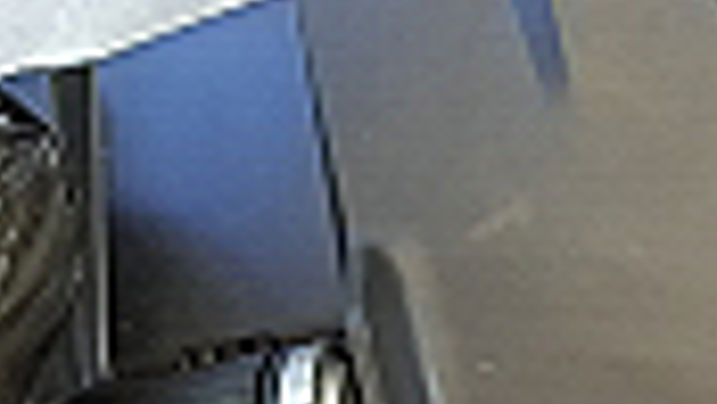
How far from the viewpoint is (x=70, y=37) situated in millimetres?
846

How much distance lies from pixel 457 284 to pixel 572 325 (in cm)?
6.3

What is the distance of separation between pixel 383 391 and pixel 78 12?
2.074 ft

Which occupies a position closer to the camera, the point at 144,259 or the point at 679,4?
the point at 679,4

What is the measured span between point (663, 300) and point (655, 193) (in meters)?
0.06

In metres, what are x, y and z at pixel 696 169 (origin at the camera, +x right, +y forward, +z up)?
(0.176, 0.410, 0.018)

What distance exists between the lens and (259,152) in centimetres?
47.6

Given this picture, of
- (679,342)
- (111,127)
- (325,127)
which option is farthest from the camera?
(111,127)

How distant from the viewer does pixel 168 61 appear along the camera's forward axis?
0.51m

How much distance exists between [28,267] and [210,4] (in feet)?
1.70

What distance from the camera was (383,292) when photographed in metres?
0.42

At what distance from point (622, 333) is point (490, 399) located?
0.08m

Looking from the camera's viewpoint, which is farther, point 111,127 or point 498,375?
point 111,127

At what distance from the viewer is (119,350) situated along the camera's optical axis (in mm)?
492

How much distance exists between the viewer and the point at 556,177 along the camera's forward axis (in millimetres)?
423

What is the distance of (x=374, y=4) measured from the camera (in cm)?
45.9

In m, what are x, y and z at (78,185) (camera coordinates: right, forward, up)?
(-0.198, 0.510, 0.012)

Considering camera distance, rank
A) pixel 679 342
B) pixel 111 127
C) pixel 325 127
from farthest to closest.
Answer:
pixel 111 127 → pixel 325 127 → pixel 679 342

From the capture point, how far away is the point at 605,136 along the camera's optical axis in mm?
421

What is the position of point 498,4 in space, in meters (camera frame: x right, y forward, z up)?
(0.080, 0.441, 0.115)

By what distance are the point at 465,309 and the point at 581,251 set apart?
6.9 cm

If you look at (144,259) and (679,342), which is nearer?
(679,342)

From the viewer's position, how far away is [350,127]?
451 millimetres
